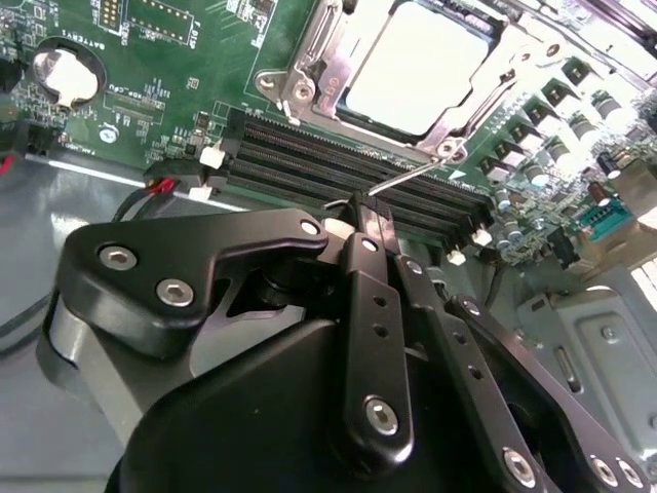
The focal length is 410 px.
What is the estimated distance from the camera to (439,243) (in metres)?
0.246

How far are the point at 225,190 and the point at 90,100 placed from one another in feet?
0.217

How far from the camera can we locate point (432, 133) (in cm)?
17.2

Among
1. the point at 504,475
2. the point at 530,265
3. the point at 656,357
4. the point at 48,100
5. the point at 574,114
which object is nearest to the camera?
the point at 504,475

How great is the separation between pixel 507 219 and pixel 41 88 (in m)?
0.228

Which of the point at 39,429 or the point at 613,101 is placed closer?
the point at 39,429

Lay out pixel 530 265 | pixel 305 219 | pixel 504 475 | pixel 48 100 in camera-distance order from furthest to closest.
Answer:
pixel 530 265
pixel 48 100
pixel 305 219
pixel 504 475

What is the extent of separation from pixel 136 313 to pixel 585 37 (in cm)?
17.7

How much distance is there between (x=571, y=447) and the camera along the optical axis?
80mm

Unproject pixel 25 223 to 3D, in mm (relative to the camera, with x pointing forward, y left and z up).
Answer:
(149, 112, 8)

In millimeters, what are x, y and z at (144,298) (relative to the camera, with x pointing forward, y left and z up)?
(68, 31, -9)

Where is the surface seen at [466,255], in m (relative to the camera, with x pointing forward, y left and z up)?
(0.228, -0.078, -0.006)

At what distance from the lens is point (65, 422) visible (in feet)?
0.394

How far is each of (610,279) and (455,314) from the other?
167mm

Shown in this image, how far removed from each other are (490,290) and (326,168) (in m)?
0.127

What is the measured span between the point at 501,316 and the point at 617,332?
5.7cm

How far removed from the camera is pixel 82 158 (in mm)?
173

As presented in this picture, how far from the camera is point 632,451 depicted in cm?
18.3

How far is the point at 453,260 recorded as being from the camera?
0.750 ft

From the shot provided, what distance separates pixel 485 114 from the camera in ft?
0.550

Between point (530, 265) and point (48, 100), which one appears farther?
point (530, 265)

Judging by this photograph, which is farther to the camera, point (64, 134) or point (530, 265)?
point (530, 265)

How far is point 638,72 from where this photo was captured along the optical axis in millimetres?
163
